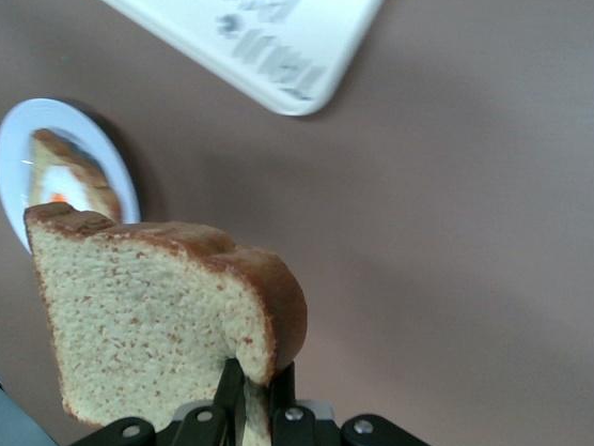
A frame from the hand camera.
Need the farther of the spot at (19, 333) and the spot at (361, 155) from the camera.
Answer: the spot at (19, 333)
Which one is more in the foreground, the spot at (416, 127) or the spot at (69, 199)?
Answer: the spot at (416, 127)
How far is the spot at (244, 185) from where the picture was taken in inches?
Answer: about 15.5 inches
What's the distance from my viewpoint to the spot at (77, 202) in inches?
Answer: about 16.7 inches
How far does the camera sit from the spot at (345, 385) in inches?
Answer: about 16.3 inches
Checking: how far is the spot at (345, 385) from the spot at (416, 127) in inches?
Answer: about 10.2 inches
